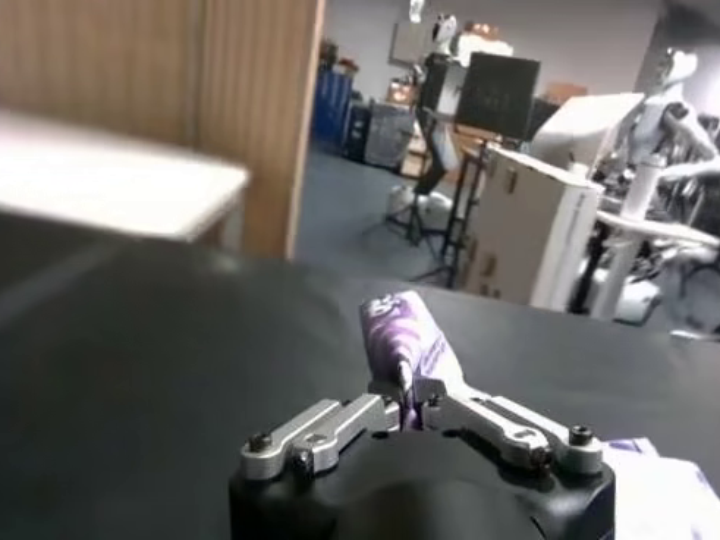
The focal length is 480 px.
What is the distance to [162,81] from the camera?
4.233 ft

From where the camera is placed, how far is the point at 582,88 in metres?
6.07

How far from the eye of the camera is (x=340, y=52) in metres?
6.38

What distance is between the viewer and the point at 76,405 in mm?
310

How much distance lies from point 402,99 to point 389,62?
73.1cm

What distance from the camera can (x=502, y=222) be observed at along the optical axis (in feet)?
5.36

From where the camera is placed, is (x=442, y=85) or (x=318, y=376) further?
(x=442, y=85)

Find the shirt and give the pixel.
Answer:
(408, 341)

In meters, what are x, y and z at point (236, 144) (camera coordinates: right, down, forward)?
(-0.298, -0.304, 1.186)

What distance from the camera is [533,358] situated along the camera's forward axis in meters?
0.48

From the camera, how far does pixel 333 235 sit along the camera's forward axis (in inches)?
131.88

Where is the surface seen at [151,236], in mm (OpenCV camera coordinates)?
(-246, -39, 583)

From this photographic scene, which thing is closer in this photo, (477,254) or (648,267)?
(477,254)

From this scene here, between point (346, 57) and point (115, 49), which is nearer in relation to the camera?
point (115, 49)

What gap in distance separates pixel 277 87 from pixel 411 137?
5110mm

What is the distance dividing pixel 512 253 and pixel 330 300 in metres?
1.12

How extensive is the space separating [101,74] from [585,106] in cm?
239.6

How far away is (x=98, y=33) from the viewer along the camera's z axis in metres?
1.23
